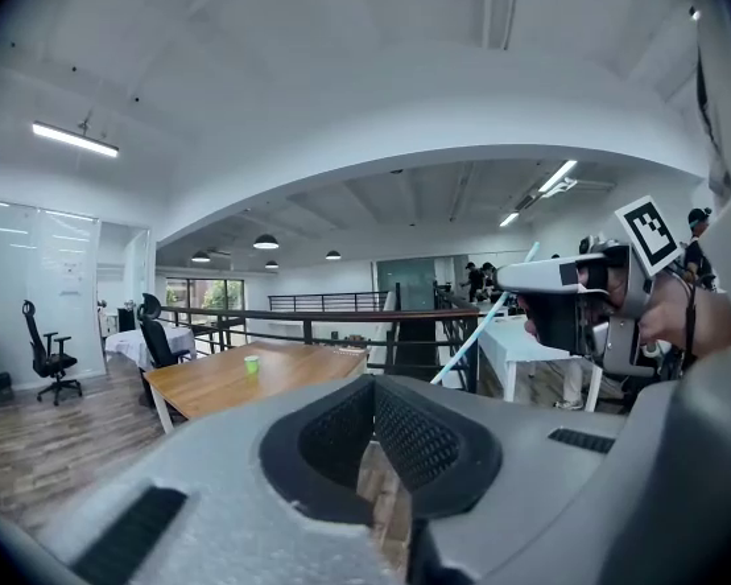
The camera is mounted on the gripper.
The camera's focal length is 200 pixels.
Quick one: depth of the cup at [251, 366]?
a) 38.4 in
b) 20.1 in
a
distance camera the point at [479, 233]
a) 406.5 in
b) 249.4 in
b
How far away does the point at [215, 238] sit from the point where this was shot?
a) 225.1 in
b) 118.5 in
a
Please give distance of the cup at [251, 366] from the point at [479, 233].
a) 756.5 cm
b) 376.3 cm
a
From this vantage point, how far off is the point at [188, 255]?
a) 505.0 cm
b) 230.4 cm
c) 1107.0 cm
a
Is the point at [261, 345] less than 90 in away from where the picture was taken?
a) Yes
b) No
a
